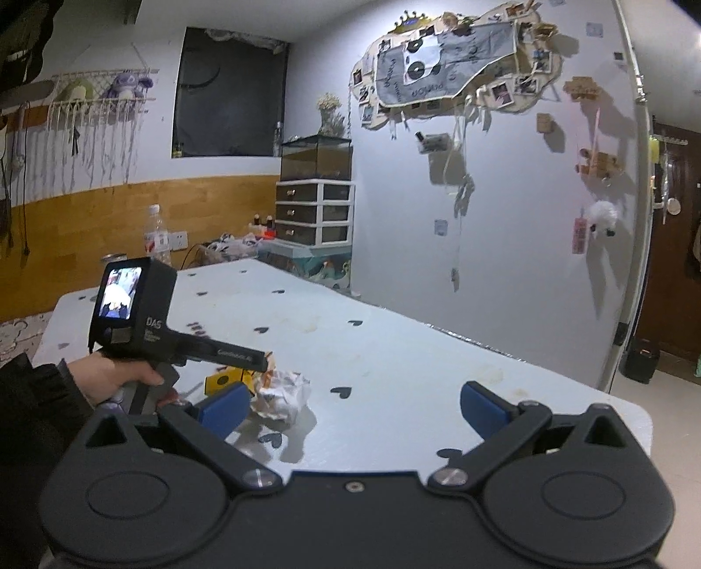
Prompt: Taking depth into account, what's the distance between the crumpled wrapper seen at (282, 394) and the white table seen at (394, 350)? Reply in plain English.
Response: Straight-line distance, the crumpled wrapper seen at (282, 394) to the white table seen at (394, 350): 22.3 centimetres.

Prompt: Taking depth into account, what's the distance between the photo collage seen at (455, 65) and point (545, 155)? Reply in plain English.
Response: Straight-line distance, the photo collage seen at (455, 65) to point (545, 155): 46.1 centimetres.

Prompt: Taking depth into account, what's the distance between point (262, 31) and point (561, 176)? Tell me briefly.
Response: Straight-line distance, point (262, 31) to point (561, 176): 174.8 centimetres.

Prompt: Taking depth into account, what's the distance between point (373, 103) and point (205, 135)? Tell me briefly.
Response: Straight-line distance, point (373, 103) to point (205, 135): 89.4 centimetres.

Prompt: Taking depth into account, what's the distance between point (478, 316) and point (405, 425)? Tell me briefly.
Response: Straight-line distance, point (478, 316) to point (405, 425): 84.3 centimetres.

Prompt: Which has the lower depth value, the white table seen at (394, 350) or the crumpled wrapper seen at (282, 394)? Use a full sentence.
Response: In this photo, of the white table seen at (394, 350) and the crumpled wrapper seen at (282, 394), the one closer to the camera is the crumpled wrapper.

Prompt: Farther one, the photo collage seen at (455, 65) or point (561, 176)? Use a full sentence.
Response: Checking the photo collage seen at (455, 65) against point (561, 176), the farther from the camera turns out to be the photo collage seen at (455, 65).

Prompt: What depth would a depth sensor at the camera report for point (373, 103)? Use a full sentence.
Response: Point (373, 103) has a depth from the camera of 121.6 centimetres.

